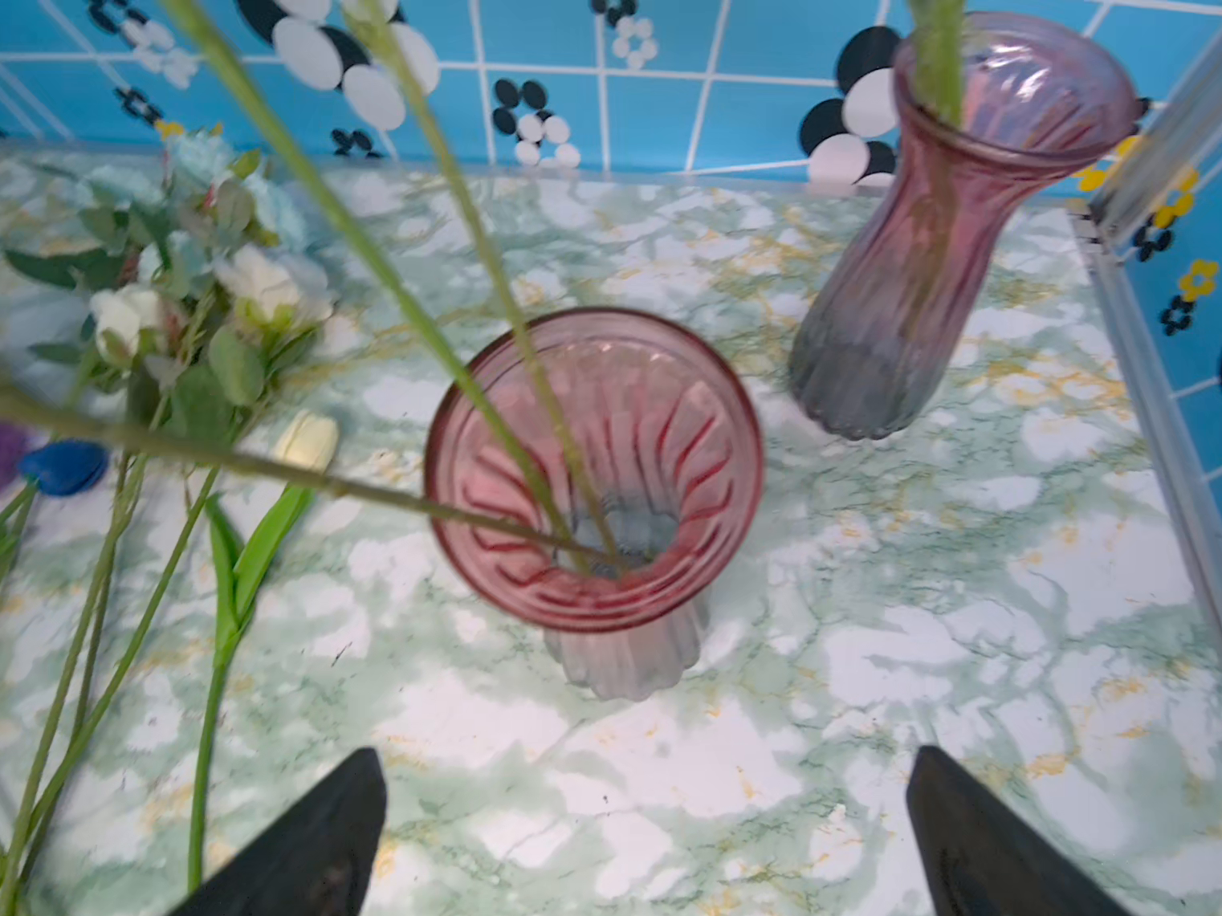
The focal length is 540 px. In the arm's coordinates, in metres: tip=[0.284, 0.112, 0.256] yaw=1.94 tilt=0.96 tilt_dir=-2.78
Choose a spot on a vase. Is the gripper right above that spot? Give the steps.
Vase: pixel (1048, 102)
Where the gripper would land: (630, 784)
Error right in the image ≈ 0.189 m
Error up in the image ≈ 0.258 m
Image right, in the arm's axes = (cos(yaw), sin(yaw)) = (cos(1.94), sin(1.94)) = (-0.361, 0.933)
Image up, in the arm's axes = (-sin(yaw), cos(yaw)) = (-0.933, -0.361)
Move = error right · image right + error up · image up = 0.189 · (-0.361, 0.933) + 0.258 · (-0.933, -0.361) = (-0.309, 0.083) m
Goal = tip + move = (0.284, 0.112) + (-0.309, 0.083) = (-0.025, 0.195) m
Distance to move = √((-0.309)² + 0.083²) = 0.320 m
Lined up (within 0.02 m)? 0.320 ≥ 0.02, so no
